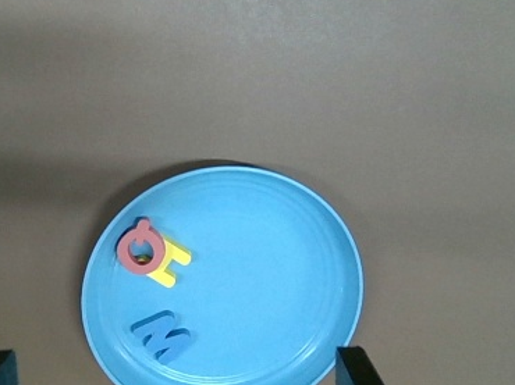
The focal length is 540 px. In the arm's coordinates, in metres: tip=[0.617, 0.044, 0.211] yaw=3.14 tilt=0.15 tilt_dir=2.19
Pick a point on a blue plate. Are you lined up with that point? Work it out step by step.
Blue plate: pixel (292, 284)
Spot straight below the gripper: (167, 181)
Gap right in the image ≈ 0.090 m
Gap up in the image ≈ -0.088 m
Image right, in the arm's axes = (cos(yaw), sin(yaw)) = (cos(3.14), sin(3.14)) = (-1.000, 0.002)
Image up, in the arm's axes = (-sin(yaw), cos(yaw)) = (-0.002, -1.000)
Move = gap right * image right + gap up * image up = 0.090 * (-1.000, 0.002) + (-0.088) * (-0.002, -1.000) = (-0.090, 0.088) m
Goal = tip + move = (0.617, 0.044) + (-0.090, 0.088) = (0.527, 0.132) m
Length of the move = sqrt((-0.090)^2 + 0.088^2) = 0.126 m
Lined up (within 0.02 m)? 0.126 >= 0.02, so no
